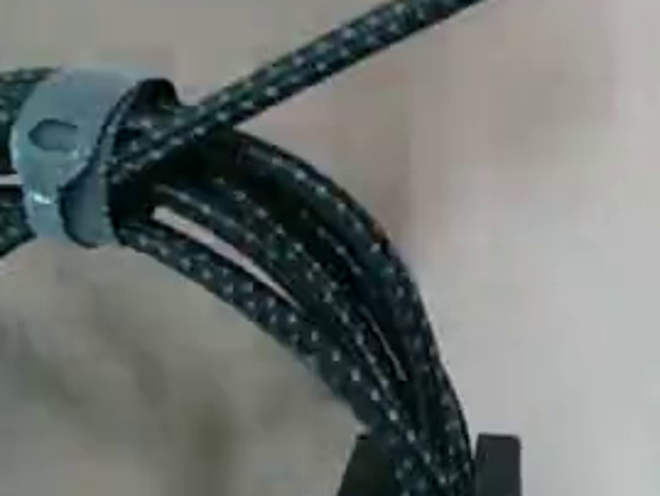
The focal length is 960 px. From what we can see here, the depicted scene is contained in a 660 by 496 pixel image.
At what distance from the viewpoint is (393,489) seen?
138 millimetres

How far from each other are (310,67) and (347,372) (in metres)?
0.043

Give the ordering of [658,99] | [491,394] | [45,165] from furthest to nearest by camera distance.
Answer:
1. [491,394]
2. [658,99]
3. [45,165]

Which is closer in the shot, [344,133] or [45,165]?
[45,165]

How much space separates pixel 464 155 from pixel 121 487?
0.401 ft

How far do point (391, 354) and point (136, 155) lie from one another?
0.046 m

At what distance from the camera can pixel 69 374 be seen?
0.253 metres

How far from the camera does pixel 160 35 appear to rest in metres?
0.228

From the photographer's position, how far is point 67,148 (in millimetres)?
130

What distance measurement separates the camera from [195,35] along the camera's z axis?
0.744 feet

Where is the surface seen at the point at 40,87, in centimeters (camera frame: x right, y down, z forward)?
(-3.8, -2.2, 13.4)

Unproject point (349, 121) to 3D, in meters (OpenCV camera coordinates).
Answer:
(0.005, -0.030, 0.226)

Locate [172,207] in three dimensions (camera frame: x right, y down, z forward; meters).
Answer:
(-0.021, -0.006, 0.137)

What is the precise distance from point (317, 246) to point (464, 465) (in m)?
0.039

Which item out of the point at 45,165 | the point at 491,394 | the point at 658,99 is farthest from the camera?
the point at 491,394

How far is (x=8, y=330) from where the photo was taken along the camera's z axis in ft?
0.831

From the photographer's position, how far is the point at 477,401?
0.237 m

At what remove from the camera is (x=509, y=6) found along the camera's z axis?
0.212m

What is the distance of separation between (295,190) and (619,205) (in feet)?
0.359

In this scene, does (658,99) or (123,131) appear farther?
(658,99)

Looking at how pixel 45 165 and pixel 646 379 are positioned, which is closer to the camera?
pixel 45 165

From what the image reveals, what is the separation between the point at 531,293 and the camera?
0.228 meters

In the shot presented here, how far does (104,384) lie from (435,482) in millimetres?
132
